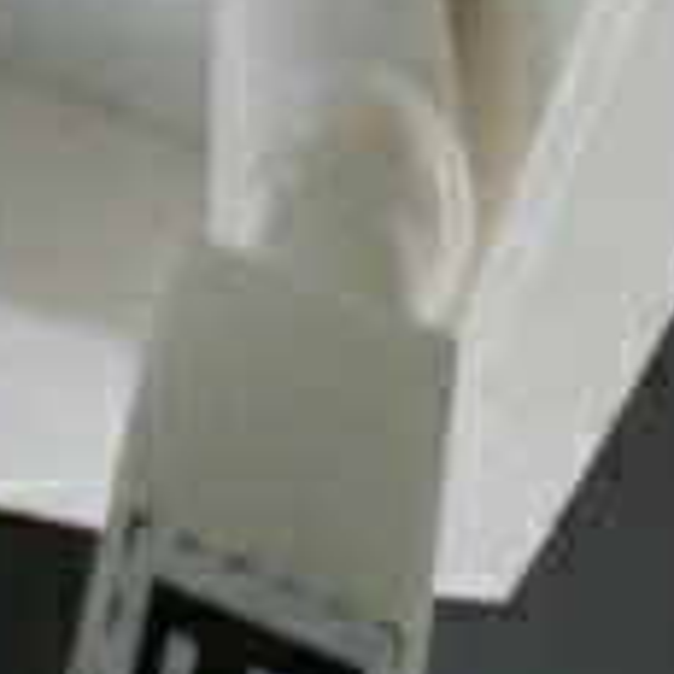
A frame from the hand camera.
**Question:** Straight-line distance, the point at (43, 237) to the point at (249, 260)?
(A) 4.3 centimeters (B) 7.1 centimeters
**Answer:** A

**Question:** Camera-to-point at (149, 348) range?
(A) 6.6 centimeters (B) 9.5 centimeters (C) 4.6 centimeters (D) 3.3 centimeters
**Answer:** B

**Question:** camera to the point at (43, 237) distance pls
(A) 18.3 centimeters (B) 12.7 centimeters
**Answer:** B

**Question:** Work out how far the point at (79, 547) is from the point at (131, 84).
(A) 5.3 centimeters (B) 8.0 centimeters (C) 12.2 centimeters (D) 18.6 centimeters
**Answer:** B

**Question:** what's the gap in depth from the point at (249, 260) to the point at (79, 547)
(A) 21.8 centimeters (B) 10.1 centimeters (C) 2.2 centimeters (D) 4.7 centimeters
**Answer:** B

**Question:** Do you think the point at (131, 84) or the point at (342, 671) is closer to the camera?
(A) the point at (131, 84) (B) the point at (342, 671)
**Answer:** B

